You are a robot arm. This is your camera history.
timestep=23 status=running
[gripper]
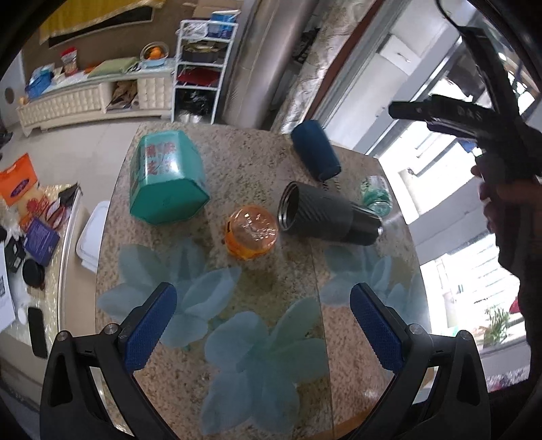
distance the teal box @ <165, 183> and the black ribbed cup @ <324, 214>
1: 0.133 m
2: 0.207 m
2: 0.207 m
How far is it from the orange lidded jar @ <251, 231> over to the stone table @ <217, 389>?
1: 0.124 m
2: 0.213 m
2: 0.213 m
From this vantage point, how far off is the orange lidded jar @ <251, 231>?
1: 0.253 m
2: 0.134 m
1: 0.253 m
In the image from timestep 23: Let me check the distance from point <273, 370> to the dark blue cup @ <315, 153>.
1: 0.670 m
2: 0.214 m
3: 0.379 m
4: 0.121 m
3: 0.379 m
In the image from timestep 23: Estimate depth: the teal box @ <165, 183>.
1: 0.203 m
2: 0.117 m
1: 0.203 m
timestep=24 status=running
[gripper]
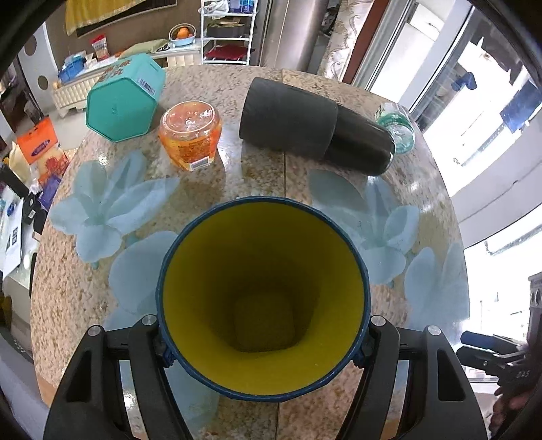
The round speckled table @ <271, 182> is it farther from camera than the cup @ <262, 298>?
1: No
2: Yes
2: Yes
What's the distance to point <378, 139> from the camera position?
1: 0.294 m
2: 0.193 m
2: 0.193 m
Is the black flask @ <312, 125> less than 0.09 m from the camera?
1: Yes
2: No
2: No
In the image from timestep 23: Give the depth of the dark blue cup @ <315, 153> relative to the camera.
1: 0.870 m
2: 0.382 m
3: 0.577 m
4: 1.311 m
2: 0.382 m
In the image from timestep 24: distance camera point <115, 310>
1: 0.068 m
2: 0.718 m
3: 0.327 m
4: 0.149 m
4: 0.149 m
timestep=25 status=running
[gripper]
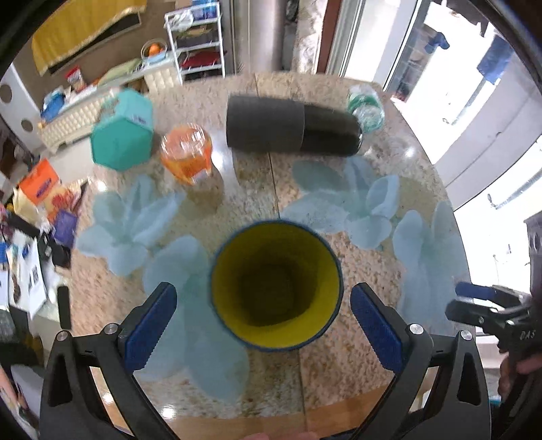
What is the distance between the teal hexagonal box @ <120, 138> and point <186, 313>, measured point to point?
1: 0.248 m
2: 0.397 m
1: 0.248 m
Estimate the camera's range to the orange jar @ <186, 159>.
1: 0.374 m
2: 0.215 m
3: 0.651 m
2: 0.215 m
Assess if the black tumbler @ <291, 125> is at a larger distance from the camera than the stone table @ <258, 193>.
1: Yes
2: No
2: No
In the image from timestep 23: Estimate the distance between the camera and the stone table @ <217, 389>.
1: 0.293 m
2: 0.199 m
2: 0.199 m
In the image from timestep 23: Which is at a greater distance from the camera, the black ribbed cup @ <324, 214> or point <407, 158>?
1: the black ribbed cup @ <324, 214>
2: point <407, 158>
2: point <407, 158>
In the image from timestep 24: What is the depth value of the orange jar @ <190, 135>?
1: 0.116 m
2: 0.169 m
2: 0.169 m
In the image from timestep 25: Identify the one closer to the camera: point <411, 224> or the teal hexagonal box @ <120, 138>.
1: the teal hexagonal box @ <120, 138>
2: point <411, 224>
1: the teal hexagonal box @ <120, 138>
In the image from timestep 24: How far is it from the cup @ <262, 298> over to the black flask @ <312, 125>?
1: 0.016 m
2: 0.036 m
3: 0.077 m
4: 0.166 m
4: 0.166 m
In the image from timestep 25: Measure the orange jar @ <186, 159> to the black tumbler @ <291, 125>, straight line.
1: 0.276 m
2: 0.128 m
2: 0.128 m
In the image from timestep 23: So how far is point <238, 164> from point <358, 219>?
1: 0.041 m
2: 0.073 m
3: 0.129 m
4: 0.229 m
4: 0.229 m
